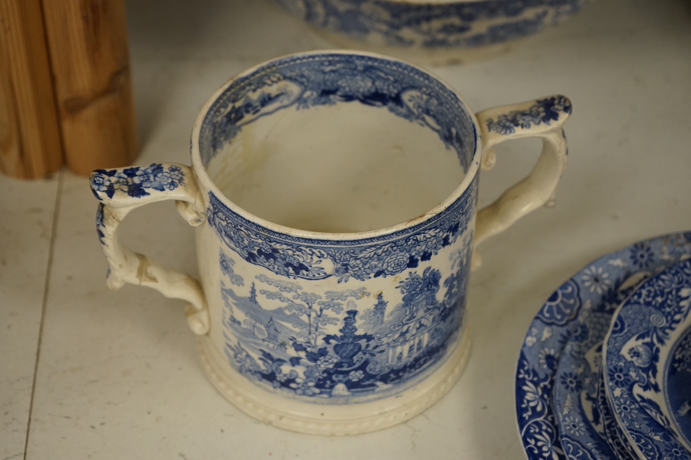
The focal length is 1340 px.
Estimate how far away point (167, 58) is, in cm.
79.4
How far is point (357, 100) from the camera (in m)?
0.625
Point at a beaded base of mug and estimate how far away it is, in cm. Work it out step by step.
Location: (330, 410)
Endpoints: (213, 385), (446, 393)
Size in pixels = √((446 - 213)² + (393 - 385)²) = 233 px
Physical size ≈ 10.4 cm
Distance = focal length × physical size / size in pixels = 1340 × 10.4 / 233 = 59.8 cm
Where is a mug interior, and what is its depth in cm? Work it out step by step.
Location: (336, 141)
Endpoints: (199, 141), (475, 143)
Size in pixels = √((475 - 199)² + (143 - 141)²) = 276 px
Physical size ≈ 13.0 cm
Distance = focal length × physical size / size in pixels = 1340 × 13.0 / 276 = 63.1 cm
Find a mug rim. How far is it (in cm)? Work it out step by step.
Location: (326, 234)
Endpoints: (190, 151), (478, 168)
Size in pixels = √((478 - 190)² + (168 - 151)²) = 289 px
Physical size ≈ 11.6 cm
Distance = focal length × physical size / size in pixels = 1340 × 11.6 / 289 = 53.8 cm
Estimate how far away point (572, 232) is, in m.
0.698
